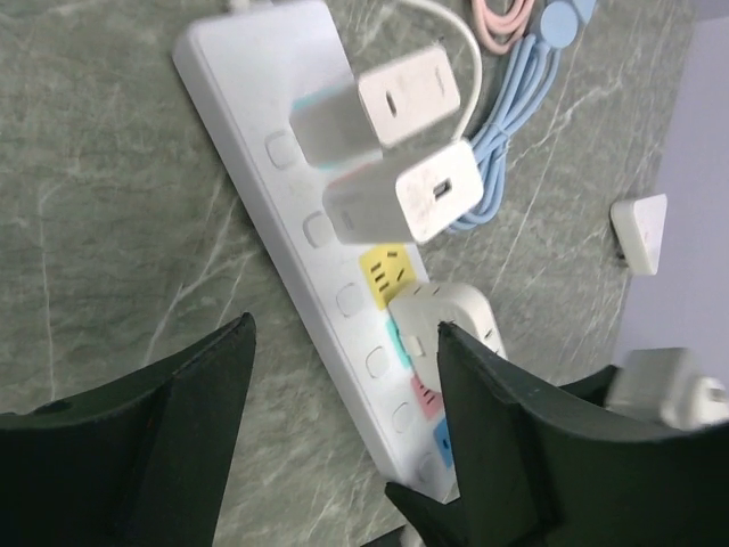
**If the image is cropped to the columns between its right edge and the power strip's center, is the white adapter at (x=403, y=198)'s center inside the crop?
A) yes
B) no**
A

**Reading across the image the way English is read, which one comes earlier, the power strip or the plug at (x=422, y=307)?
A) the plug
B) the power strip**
B

